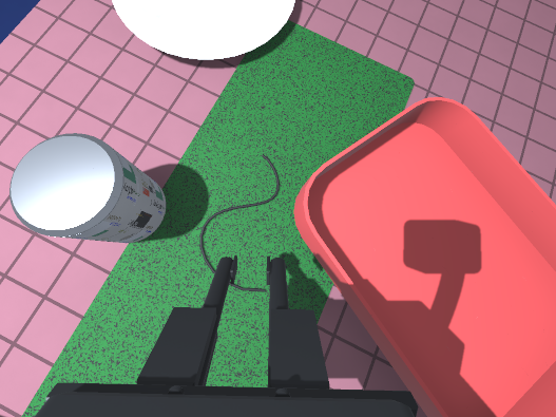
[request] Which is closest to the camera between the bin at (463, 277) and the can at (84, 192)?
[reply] the can
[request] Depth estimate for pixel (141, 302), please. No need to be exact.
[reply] approx. 27 cm
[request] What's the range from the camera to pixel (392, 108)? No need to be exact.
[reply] approx. 34 cm
